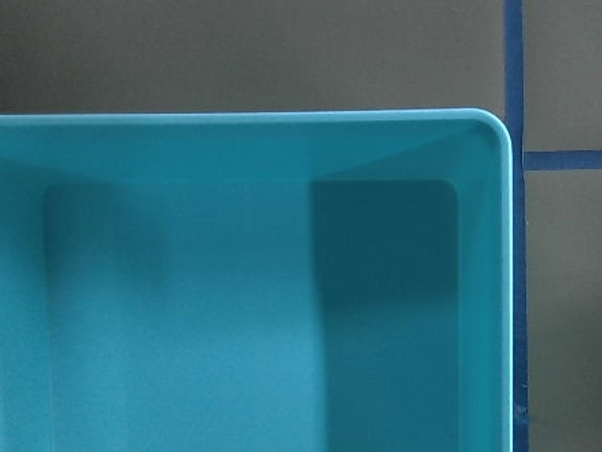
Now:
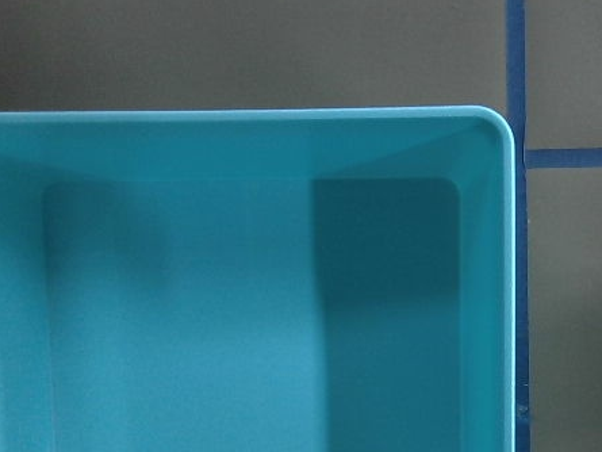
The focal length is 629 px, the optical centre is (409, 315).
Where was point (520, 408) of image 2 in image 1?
[518, 409]
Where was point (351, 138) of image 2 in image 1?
[349, 140]
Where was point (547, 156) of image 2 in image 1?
[545, 158]
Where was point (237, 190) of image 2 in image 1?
[236, 191]
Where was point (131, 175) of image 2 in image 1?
[131, 177]
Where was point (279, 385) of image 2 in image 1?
[278, 386]
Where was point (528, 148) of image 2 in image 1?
[526, 150]
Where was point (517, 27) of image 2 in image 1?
[515, 29]
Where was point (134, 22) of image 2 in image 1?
[134, 24]
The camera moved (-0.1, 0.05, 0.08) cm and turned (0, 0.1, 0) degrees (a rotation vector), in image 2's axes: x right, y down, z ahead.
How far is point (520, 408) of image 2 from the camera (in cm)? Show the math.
Match in image 1: (518, 409)
Lens distortion: small
Corrected for the turn = (518, 409) rotated by (0, -0.1, 0) degrees = (517, 409)
Disparity in x = 517 - 520 = -3 px, too small to triangulate
Depth ≈ 34.3 cm
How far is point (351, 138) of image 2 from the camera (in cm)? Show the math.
Match in image 1: (349, 140)
Lens distortion: small
Corrected for the turn = (349, 140) rotated by (0, -0.1, 0) degrees = (348, 140)
Disparity in x = 348 - 351 = -3 px, too small to triangulate
Depth ≈ 26.3 cm
